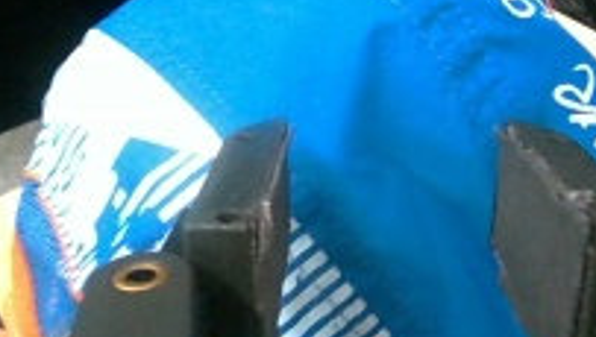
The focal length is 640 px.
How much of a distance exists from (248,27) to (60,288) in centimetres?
7.2

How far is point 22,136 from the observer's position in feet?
4.57

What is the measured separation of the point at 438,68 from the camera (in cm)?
12.7

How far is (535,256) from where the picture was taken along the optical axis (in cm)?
8.5

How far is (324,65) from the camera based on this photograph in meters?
0.12

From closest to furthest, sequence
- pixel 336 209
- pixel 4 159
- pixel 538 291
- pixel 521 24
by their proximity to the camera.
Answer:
1. pixel 538 291
2. pixel 336 209
3. pixel 521 24
4. pixel 4 159

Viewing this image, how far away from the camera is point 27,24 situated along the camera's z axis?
1.20m

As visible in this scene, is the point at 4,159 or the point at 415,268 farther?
the point at 4,159

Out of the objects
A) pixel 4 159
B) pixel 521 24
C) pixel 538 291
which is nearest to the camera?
pixel 538 291

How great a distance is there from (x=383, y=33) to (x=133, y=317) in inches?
3.30

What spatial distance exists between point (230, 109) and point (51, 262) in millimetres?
61

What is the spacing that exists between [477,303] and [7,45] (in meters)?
1.25

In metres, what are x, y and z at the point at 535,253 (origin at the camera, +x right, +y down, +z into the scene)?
(0.032, 0.012, 0.085)

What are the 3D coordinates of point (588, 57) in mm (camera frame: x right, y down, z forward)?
(65, -25, 139)

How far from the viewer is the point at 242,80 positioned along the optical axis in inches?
5.00

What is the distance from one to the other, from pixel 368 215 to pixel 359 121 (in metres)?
0.02

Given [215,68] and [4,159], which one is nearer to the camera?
[215,68]

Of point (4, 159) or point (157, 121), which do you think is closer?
point (157, 121)

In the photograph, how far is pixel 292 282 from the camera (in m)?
0.12

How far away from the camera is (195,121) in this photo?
126 millimetres

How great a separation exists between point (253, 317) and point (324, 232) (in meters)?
0.04

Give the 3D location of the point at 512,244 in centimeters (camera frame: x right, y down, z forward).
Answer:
(3.2, 1.1, 9.4)

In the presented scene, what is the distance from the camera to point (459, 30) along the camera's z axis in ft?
0.43
